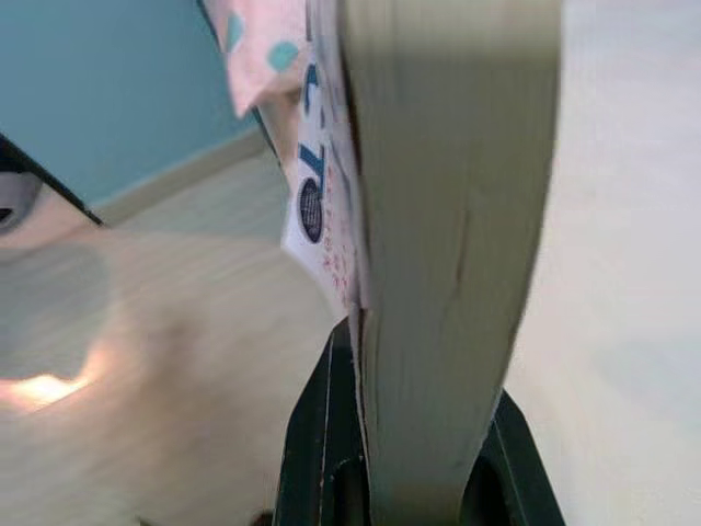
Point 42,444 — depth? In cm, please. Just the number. 83.5
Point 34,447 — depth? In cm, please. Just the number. 83.4
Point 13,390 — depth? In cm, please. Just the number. 88.4
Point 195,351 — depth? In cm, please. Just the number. 86.6
